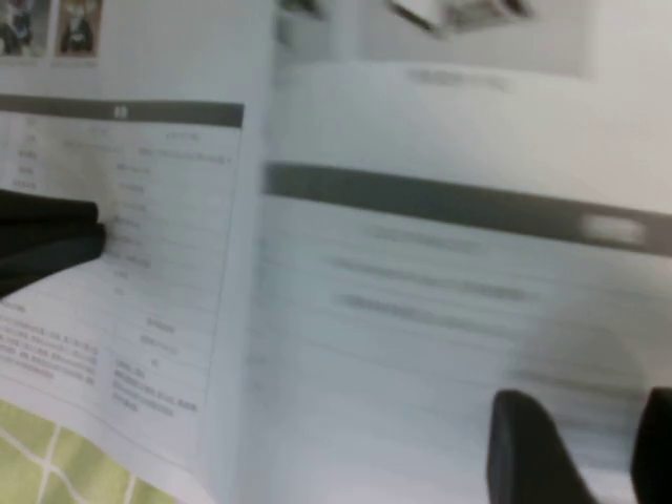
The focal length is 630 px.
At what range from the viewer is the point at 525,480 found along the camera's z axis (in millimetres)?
86

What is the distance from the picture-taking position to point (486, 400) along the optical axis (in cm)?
16.1

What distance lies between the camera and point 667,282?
143 millimetres

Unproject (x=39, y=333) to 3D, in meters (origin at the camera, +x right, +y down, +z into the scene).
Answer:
(-0.117, 0.027, 0.256)

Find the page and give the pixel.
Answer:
(441, 264)

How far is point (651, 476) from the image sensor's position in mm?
112

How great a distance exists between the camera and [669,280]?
0.142 metres

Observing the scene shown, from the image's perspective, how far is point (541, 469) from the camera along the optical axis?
0.088 m

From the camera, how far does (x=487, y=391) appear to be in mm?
161

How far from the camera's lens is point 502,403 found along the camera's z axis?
110 millimetres
